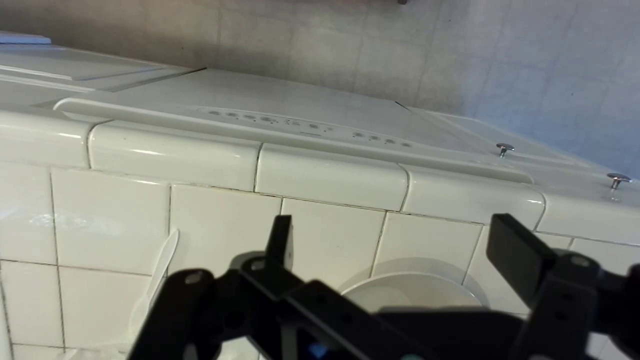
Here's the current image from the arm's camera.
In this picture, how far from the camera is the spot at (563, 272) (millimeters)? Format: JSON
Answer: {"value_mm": 110}
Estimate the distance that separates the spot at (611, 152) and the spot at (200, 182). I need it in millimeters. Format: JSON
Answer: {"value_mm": 1671}
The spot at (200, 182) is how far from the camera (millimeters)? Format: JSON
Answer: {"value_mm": 363}
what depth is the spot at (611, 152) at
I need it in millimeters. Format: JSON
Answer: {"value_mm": 1453}
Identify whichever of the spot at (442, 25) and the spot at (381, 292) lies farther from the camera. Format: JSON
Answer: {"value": "spot at (442, 25)"}
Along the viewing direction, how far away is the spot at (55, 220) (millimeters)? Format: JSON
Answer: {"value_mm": 370}
